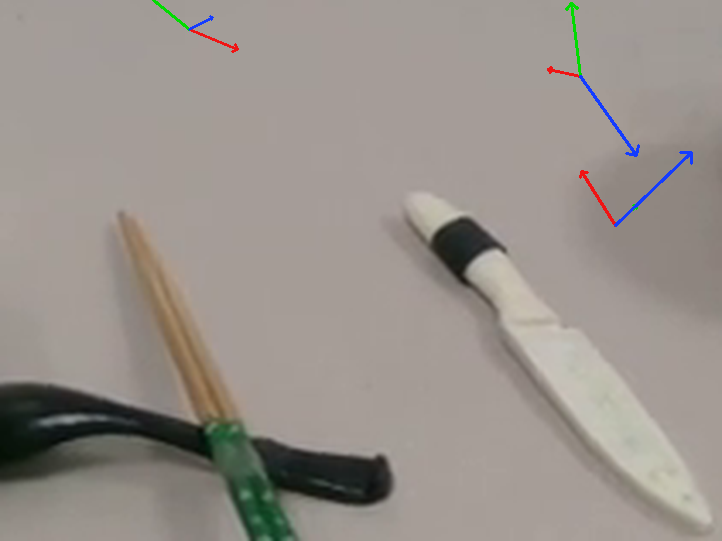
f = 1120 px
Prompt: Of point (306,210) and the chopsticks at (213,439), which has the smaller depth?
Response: the chopsticks at (213,439)

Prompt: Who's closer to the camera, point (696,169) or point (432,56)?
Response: point (696,169)

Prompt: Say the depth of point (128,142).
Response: 23 inches

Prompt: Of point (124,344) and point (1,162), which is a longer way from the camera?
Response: point (1,162)

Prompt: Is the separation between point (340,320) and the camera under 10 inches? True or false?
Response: false

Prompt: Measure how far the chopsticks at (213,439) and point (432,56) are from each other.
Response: 14 inches

